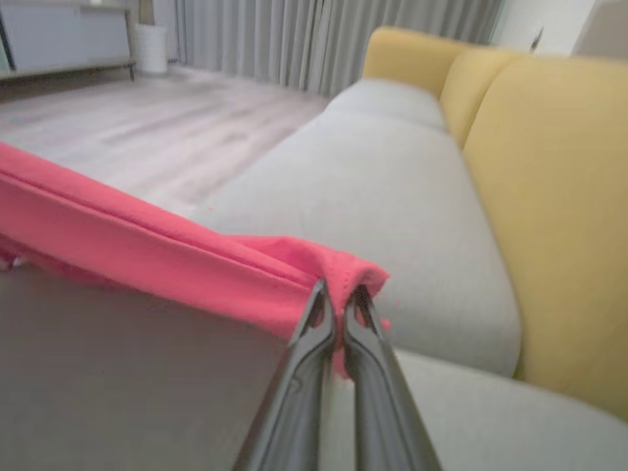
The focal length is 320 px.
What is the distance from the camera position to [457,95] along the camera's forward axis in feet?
5.35

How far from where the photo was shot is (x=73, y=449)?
19.9 cm

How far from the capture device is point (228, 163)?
159.3 cm

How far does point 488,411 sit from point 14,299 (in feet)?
1.49

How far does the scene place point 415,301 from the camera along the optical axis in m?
0.43

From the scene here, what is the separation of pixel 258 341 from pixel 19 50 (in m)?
2.44

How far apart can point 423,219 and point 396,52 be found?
2195 millimetres

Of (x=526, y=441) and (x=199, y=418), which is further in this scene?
(x=526, y=441)

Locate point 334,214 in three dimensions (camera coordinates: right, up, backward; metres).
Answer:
(0.035, 0.034, -0.545)

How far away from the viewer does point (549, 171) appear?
21.82 inches

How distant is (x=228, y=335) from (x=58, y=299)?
16.6 cm

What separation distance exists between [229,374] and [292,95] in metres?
3.20

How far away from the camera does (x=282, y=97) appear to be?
3019 mm

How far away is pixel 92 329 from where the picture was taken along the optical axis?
287mm

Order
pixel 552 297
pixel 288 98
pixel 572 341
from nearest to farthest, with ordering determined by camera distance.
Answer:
1. pixel 572 341
2. pixel 552 297
3. pixel 288 98

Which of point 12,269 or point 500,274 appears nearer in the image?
point 12,269

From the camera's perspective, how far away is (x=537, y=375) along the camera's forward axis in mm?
420

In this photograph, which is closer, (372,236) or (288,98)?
(372,236)

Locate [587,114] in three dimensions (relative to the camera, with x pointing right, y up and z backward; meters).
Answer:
(0.447, 0.201, -0.502)

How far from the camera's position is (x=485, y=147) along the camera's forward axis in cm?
98.8

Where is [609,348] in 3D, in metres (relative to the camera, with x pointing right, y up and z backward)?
(0.350, -0.133, -0.341)

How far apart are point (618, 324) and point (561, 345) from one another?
3.17 inches

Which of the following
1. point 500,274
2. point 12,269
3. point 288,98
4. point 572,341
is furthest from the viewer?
point 288,98
